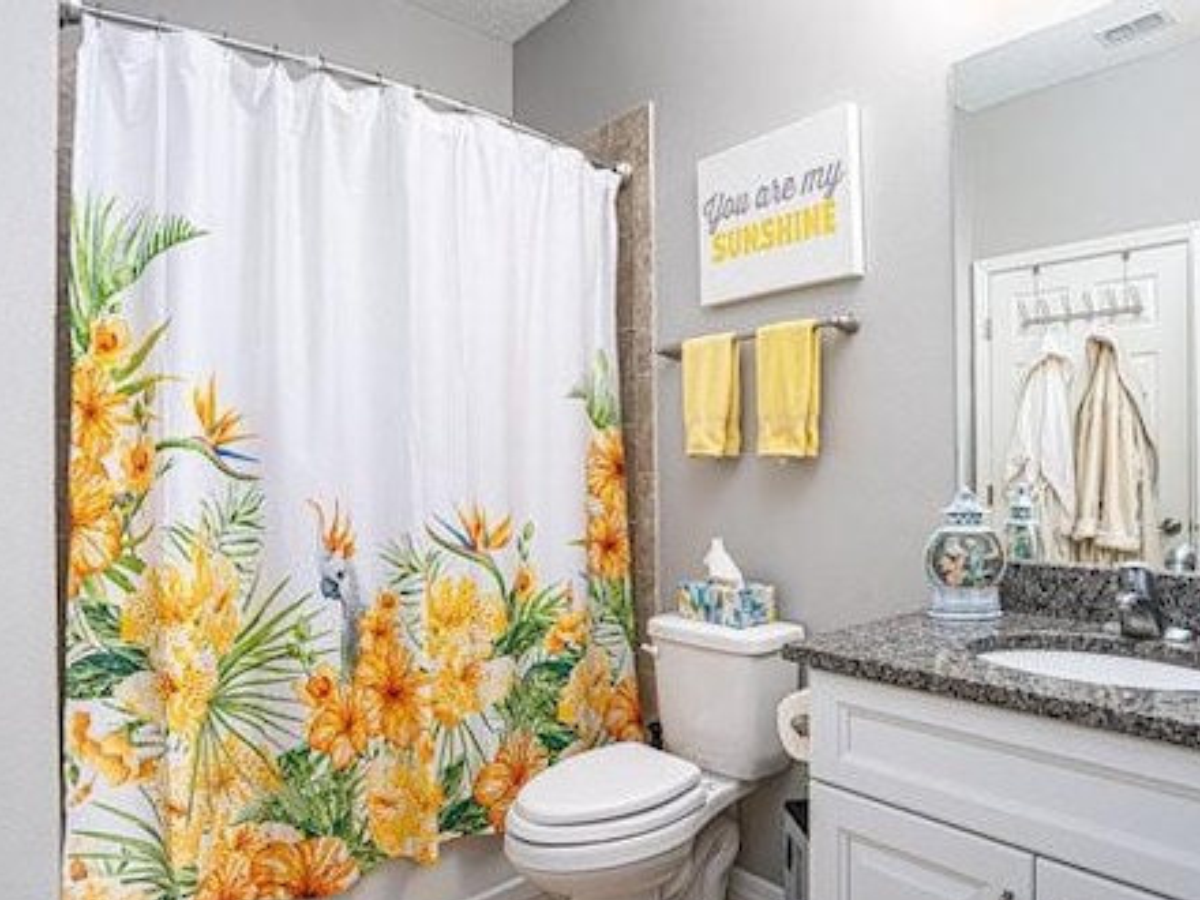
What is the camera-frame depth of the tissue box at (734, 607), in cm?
194.0
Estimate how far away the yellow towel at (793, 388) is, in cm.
186.6
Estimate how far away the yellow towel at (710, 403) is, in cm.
204.1
